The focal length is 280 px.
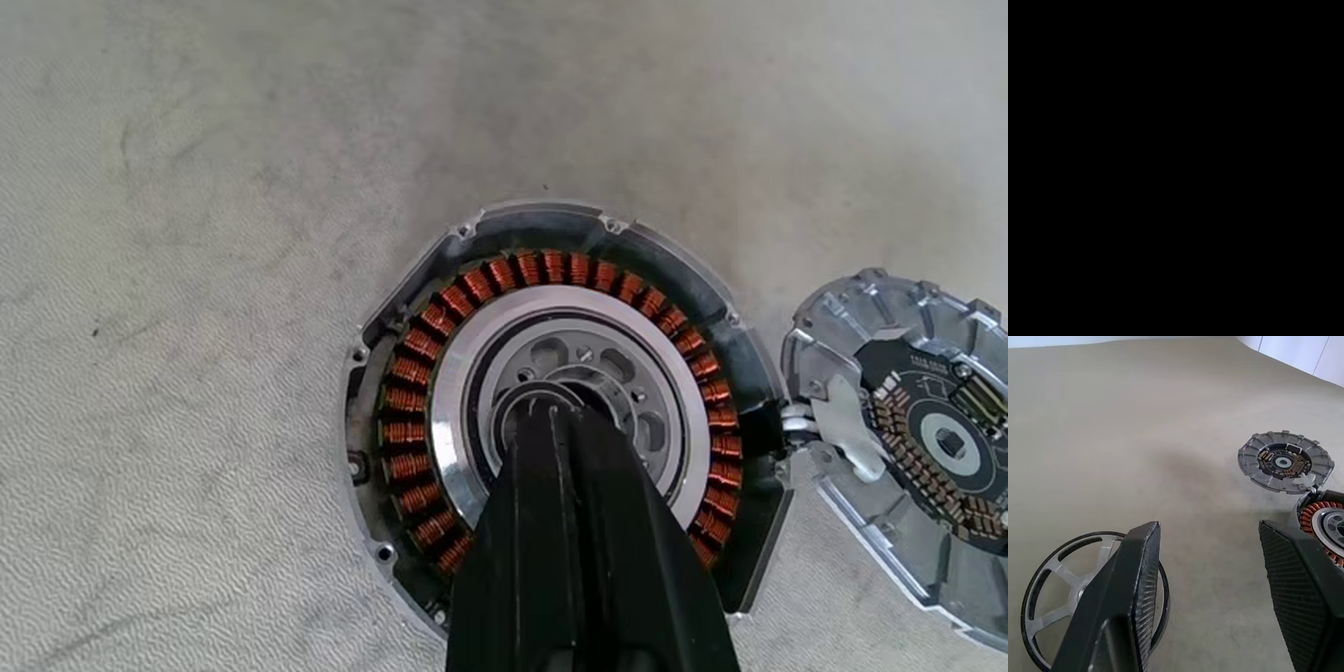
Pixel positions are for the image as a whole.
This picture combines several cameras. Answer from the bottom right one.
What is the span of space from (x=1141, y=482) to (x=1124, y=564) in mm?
197

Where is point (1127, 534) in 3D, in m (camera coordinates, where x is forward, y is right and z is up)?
(0.090, -0.015, -0.010)

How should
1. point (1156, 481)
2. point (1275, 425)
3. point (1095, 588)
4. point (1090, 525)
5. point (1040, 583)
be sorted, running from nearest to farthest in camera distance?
point (1095, 588) < point (1040, 583) < point (1090, 525) < point (1156, 481) < point (1275, 425)

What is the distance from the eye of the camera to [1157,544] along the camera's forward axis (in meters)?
0.103

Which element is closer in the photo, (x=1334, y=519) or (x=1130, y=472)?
(x=1334, y=519)

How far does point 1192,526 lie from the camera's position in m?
0.232

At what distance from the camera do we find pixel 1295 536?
82mm

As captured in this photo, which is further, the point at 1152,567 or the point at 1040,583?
the point at 1040,583

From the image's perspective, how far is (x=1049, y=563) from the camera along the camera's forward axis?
160 mm

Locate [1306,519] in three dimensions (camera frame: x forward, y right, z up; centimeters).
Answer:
(22.3, 10.6, -1.2)

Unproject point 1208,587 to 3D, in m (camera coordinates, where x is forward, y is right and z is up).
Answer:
(0.194, 0.023, -0.059)

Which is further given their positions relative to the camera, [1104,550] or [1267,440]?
[1267,440]

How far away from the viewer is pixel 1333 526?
0.715 feet

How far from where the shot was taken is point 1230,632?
0.173 meters

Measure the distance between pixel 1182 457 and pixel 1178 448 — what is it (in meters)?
0.018

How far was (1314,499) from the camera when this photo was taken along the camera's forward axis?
24.1 centimetres

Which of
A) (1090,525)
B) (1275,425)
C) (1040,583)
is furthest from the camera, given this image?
(1275,425)

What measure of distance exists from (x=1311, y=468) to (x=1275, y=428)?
0.429 ft

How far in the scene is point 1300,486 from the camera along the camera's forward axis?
24.4cm

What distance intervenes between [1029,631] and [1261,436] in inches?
10.46

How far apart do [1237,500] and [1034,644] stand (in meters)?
0.193

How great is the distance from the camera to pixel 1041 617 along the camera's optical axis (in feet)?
0.477

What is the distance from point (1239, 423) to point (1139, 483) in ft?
0.616
